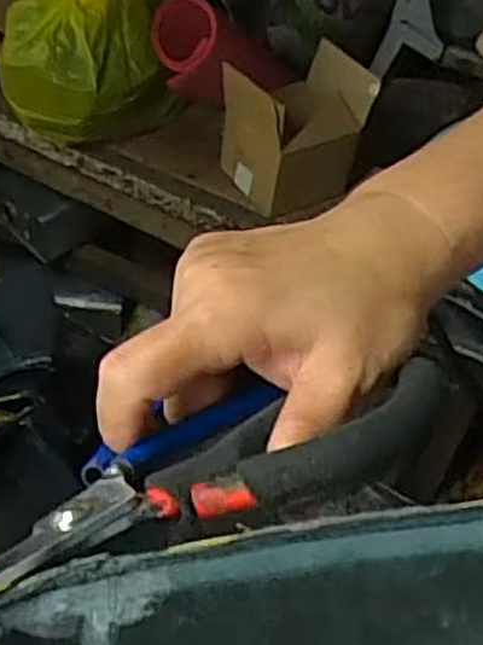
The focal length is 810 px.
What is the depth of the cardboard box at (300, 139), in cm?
108.3
